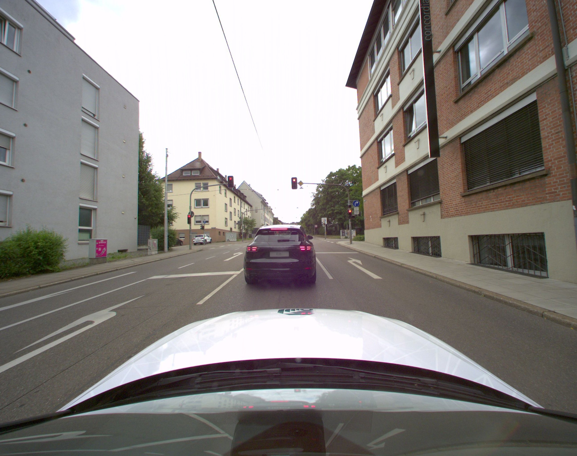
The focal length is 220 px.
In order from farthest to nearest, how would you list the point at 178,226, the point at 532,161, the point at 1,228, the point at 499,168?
the point at 178,226
the point at 1,228
the point at 499,168
the point at 532,161

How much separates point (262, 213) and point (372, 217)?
56.0 m

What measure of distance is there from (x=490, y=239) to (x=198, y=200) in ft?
136

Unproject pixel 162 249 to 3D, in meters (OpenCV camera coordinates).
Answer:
(-10.79, 1.87, 17.93)

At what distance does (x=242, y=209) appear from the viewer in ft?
187

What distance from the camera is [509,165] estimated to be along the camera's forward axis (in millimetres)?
6543

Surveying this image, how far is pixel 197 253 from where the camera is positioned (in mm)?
16484

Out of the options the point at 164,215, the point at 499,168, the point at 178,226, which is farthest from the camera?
the point at 178,226

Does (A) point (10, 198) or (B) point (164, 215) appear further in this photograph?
(B) point (164, 215)

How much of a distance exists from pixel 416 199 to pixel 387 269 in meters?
5.71

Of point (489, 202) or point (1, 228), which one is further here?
point (1, 228)

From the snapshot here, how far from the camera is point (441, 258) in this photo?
358 inches

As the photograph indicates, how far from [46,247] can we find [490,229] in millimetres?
16692

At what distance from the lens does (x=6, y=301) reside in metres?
5.75

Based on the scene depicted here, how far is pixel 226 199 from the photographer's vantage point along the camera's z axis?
144 feet

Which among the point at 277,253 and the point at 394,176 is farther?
the point at 394,176

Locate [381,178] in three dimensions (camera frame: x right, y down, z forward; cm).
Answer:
(646, -347, 1563)

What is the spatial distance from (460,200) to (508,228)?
2.18 metres

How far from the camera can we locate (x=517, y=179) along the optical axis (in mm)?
6155

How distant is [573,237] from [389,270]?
4231 millimetres

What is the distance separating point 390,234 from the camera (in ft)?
47.5

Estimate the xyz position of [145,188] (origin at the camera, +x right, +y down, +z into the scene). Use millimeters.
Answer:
(-13228, -3356, 19344)

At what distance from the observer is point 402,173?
12763 mm
